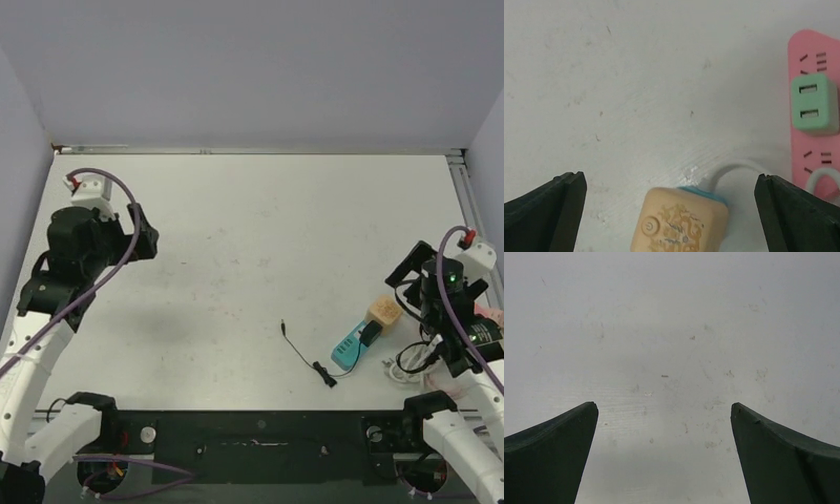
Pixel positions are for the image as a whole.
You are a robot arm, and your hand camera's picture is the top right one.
So how far away from us is the tan cube seen at (678, 232) in this picture (cm)? Tell me briefly.
The camera is 23.3 cm from the tan cube seen at (678, 232).
how far left or right do the fingers have to go to be in line with the tan cube seen at (678, 232)
[cm] Tell me briefly.
Probably 0.5 cm to the right.
